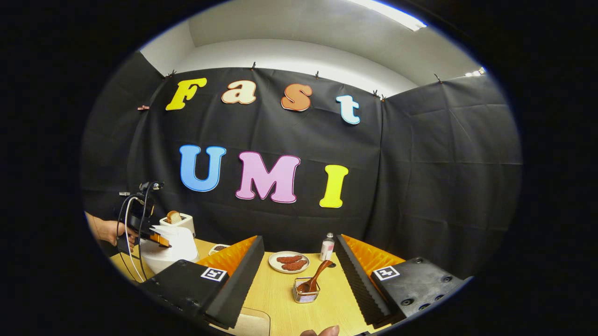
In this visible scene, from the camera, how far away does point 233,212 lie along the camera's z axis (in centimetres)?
78.1

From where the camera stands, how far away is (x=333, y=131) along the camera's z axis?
0.952 m

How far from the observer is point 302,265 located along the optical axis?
576 millimetres

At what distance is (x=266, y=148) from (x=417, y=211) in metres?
1.043

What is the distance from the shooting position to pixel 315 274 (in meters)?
0.389

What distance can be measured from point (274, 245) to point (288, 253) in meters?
0.182

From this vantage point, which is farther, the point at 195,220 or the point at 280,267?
the point at 195,220

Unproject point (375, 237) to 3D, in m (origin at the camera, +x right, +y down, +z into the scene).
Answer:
(0.561, 0.556, 0.903)

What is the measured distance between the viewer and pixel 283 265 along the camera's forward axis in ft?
1.852

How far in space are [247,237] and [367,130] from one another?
1.197 meters

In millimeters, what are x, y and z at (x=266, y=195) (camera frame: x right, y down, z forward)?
(-190, 156, 835)

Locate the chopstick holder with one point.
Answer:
[306, 295]

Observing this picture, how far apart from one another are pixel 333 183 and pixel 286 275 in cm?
67.1

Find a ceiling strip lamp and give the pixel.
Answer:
(392, 11)

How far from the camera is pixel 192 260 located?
278 millimetres

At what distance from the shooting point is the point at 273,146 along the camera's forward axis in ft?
2.793

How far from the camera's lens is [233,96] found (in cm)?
79.2

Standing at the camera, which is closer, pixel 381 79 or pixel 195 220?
pixel 195 220

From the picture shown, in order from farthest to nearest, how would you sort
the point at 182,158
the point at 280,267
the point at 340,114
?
the point at 340,114 > the point at 182,158 > the point at 280,267
